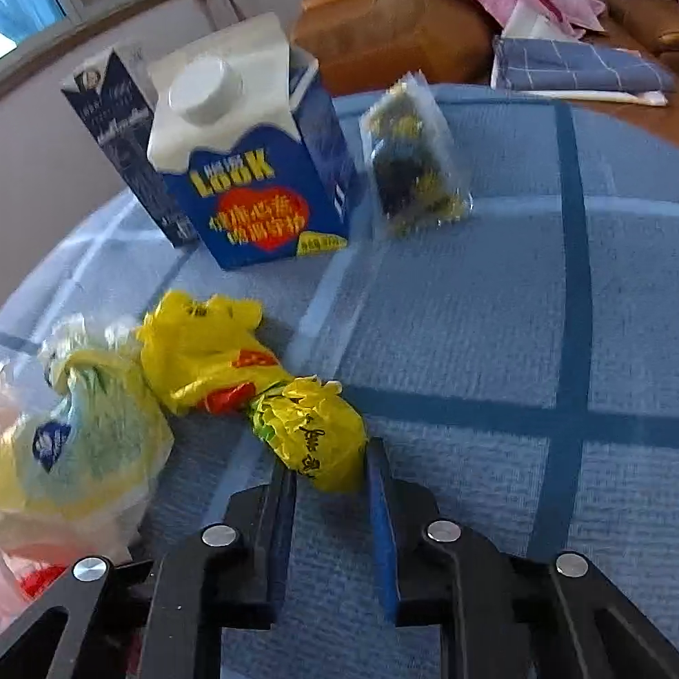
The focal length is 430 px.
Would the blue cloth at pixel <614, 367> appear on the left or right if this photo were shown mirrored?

left

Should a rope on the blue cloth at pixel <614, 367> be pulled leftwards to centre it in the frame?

yes

